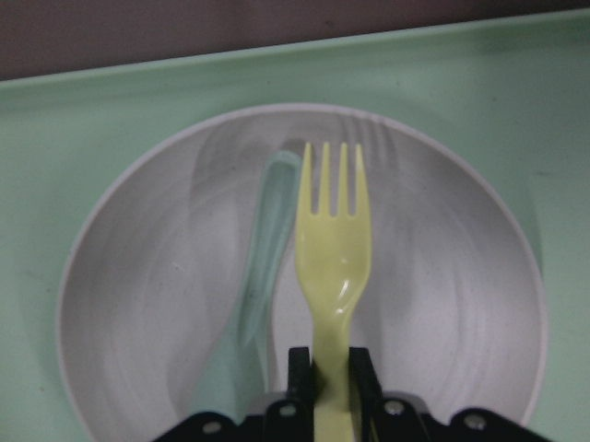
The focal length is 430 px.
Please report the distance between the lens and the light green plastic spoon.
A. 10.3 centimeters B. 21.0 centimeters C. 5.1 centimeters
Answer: B
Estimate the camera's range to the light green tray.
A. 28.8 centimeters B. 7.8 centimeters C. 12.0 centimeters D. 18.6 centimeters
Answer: D
